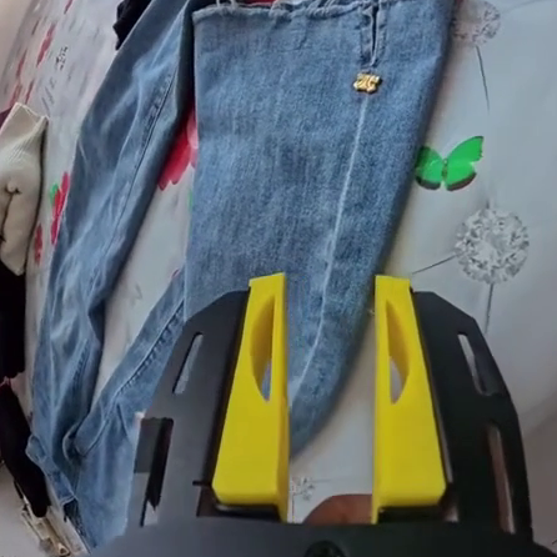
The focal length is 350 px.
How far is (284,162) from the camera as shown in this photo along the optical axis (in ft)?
0.708

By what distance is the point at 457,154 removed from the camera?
15.8cm

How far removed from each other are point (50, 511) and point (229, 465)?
123.3 centimetres

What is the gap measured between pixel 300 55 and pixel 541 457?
0.279 m

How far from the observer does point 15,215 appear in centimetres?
64.5

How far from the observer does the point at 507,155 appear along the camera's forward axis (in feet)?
0.467

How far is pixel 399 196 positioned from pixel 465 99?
0.211 feet

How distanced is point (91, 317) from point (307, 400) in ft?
1.064

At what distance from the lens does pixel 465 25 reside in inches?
5.88

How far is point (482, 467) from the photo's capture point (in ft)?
0.186

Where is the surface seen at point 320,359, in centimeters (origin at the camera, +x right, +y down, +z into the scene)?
(2.4, 4.7, 19.8)

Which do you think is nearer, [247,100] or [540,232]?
[540,232]

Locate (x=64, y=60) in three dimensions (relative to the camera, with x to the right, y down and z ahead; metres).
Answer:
(-0.509, -0.505, 0.648)

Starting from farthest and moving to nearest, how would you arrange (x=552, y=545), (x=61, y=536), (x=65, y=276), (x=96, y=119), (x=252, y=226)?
(x=61, y=536) > (x=65, y=276) > (x=96, y=119) > (x=252, y=226) > (x=552, y=545)

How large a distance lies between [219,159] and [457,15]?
0.616 ft

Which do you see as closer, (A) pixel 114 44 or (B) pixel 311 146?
(B) pixel 311 146

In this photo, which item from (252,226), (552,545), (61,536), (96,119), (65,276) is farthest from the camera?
(61,536)

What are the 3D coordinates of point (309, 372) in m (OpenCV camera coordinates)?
(0.018, 0.056, 0.202)

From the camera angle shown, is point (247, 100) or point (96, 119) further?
point (96, 119)

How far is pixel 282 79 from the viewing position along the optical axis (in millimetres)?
218

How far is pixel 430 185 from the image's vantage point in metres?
0.168

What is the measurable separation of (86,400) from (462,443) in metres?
0.535

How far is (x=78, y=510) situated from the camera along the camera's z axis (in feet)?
1.784
